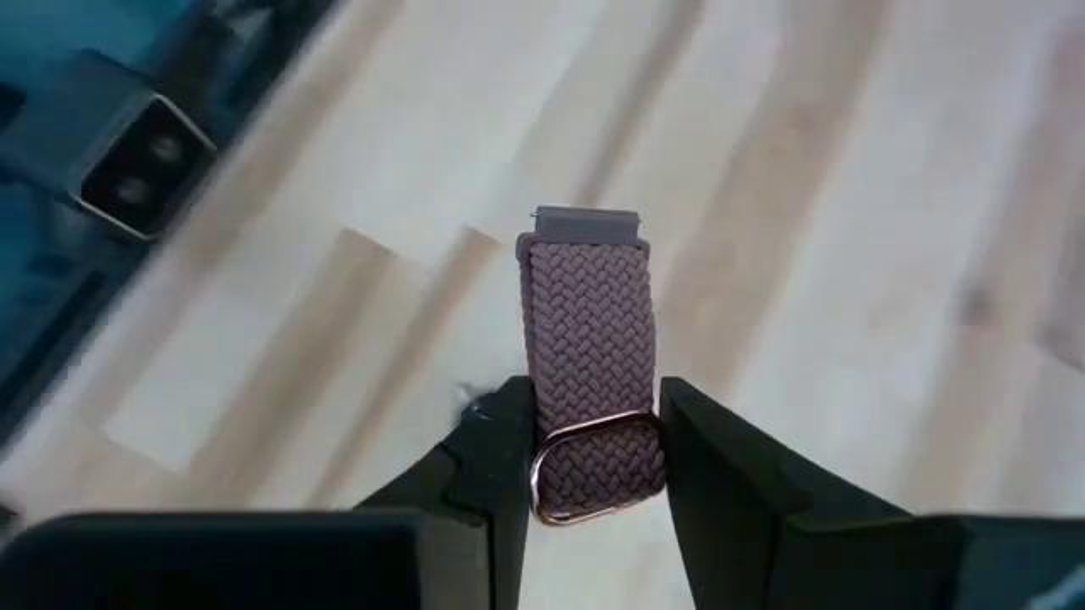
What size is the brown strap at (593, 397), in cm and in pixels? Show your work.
True span ≈ 5.2 cm
Edges: (581, 211), (601, 512)
Apparent span = √((601 − 581)² + (512 − 211)²) = 302 px
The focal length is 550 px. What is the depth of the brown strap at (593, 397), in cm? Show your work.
Depth = focal length × true span / apparent span = 550 × 5.2 / 302 = 9.5 cm
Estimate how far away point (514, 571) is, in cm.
7.8
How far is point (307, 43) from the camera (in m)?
0.23
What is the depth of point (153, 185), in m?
0.19
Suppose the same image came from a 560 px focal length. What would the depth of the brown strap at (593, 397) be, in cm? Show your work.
Depth = focal length × true span / apparent span = 560 × 5.2 / 302 = 9.6 cm
